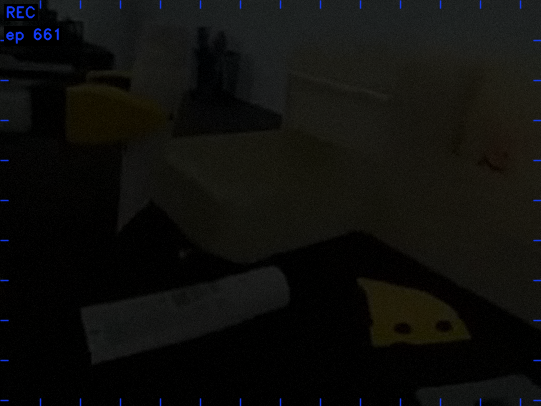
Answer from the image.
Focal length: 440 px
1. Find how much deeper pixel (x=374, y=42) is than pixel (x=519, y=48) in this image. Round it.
Roughly 16 cm.
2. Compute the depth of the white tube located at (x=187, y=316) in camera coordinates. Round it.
Roughly 23 cm.
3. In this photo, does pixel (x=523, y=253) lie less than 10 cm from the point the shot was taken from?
No.
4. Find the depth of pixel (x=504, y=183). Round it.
Roughly 33 cm.
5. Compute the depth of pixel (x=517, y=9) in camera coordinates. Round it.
Roughly 41 cm.
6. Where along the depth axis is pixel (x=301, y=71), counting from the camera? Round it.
Roughly 41 cm.
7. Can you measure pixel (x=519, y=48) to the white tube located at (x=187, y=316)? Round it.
Roughly 43 cm.
